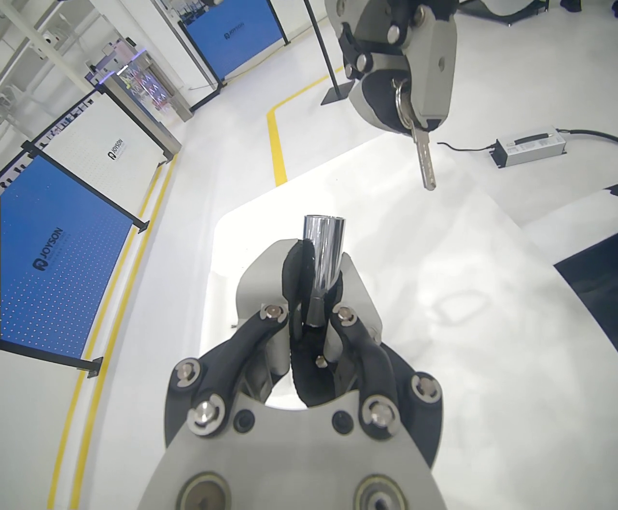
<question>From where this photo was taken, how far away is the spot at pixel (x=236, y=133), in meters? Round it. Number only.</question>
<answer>2.79</answer>
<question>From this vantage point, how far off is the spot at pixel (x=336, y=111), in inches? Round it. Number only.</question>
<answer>78</answer>
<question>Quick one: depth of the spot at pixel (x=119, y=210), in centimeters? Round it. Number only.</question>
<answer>239</answer>
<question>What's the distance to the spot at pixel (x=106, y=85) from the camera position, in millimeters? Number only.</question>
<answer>2658</answer>
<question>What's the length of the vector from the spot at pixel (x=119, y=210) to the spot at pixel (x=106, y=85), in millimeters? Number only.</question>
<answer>1743</answer>
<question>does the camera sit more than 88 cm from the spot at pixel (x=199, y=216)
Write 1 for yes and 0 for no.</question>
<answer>1</answer>
